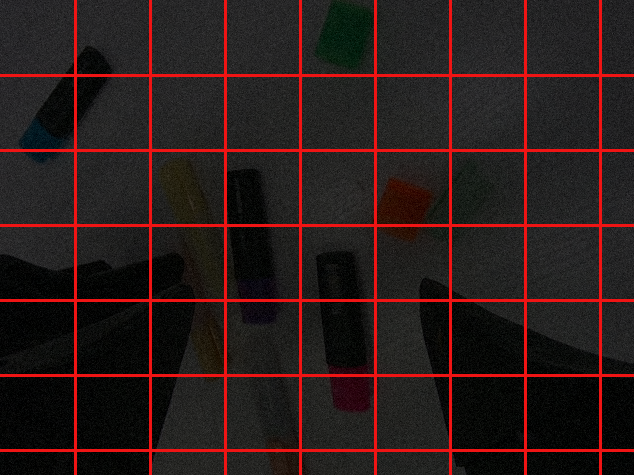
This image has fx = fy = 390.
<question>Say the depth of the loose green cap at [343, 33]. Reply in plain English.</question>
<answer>214 millimeters or so.</answer>
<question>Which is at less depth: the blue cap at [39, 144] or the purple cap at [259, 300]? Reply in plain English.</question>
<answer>That would be the purple cap.</answer>
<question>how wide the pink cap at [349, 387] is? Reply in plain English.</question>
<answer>The pink cap at [349, 387]: about 25 millimeters.</answer>
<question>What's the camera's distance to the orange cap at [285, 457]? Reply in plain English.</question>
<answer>The camera is 281 millimeters from the orange cap at [285, 457].</answer>
